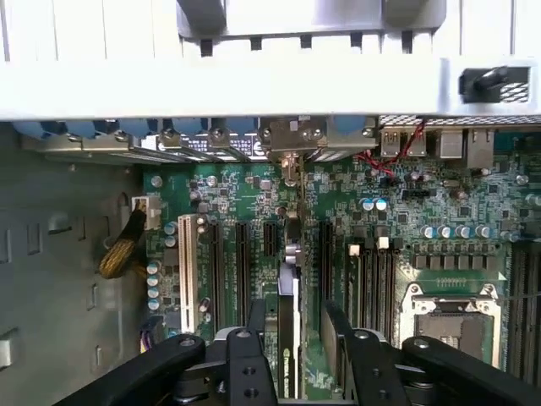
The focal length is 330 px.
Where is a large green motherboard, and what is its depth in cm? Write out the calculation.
Position in the image: (431, 230)
Endpoints: (154, 290), (510, 258)
Size in pixels = √((510 − 154)² + (290 − 258)²) = 357 px
Actual size ≈ 26.9 cm
Distance = focal length × actual size / size in pixels = 330 × 26.9 / 357 = 24.9 cm
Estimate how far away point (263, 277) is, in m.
0.252
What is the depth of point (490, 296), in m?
0.247
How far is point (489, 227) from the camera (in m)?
0.242
